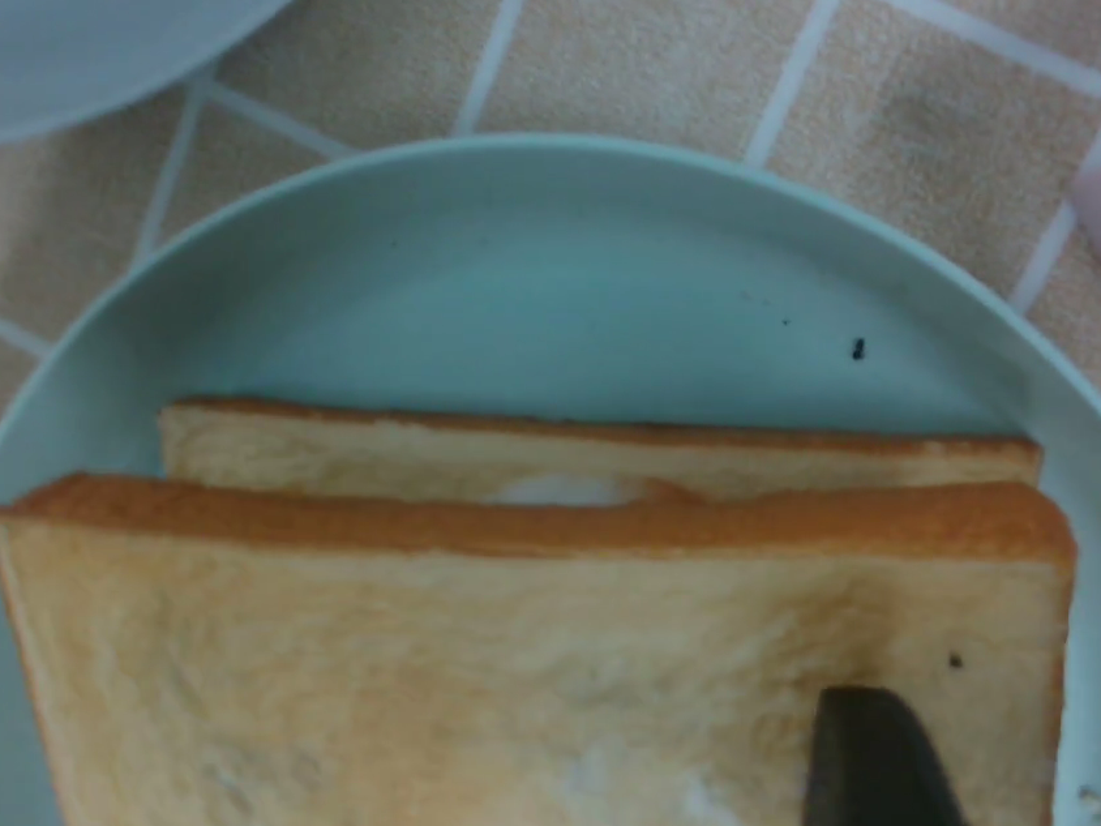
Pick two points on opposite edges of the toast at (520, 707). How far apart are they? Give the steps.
Real size ≈ 12.0 cm
Endpoints: (34, 707), (1061, 707)
Size in pixels = 1061 - 34 = 1027 px
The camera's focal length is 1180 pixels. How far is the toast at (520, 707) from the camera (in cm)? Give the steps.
Depth = focal length · real size / size in pixels = 1180 · 12.0 / 1027 = 13.8 cm
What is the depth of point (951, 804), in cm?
9.1
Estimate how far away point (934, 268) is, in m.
0.148
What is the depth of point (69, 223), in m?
0.198
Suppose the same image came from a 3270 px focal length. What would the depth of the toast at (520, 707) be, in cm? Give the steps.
Depth = focal length · real size / size in pixels = 3270 · 12.0 / 1027 = 38.2 cm
